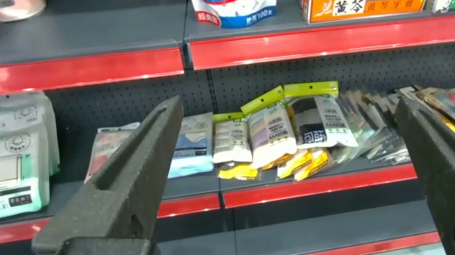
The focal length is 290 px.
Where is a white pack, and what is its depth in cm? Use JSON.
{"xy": [17, 148], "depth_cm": 70.5}
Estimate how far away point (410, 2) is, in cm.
43.9
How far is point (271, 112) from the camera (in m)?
0.78
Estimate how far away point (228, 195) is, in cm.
70.1
